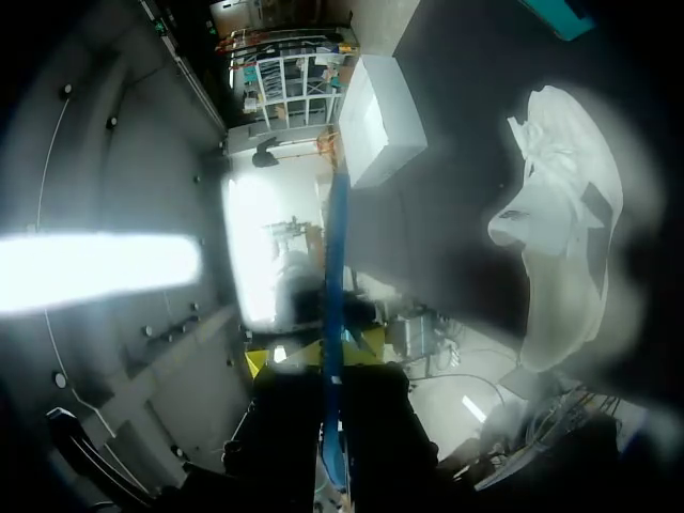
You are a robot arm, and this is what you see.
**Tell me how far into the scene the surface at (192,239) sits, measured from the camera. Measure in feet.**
roughly 12.1 feet

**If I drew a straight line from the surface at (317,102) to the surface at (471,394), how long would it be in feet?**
roughly 17.9 feet

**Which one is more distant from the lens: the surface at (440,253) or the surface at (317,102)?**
the surface at (317,102)

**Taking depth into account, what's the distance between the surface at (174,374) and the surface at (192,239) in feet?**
roughly 8.1 feet

